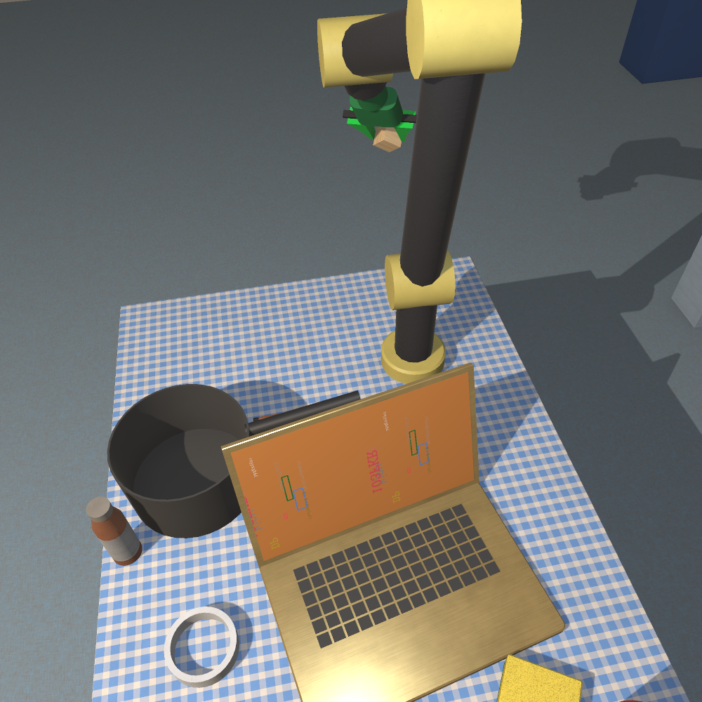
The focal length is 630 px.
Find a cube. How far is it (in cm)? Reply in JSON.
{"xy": [387, 139], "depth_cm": 109.6}
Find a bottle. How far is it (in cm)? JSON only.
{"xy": [114, 531], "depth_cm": 83.4}
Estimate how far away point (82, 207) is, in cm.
260.8
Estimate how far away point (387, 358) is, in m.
1.104
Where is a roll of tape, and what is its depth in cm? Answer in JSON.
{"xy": [180, 628], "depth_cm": 82.9}
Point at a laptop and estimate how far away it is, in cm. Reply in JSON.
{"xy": [386, 545], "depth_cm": 90.0}
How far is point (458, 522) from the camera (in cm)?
92.1
